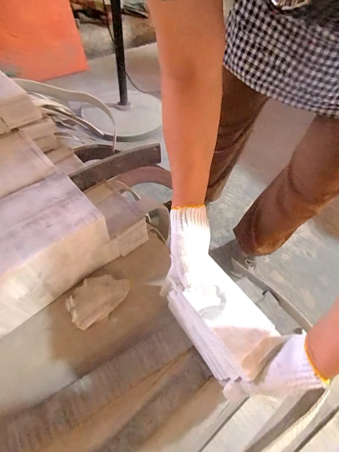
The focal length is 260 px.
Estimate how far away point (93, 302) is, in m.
0.481
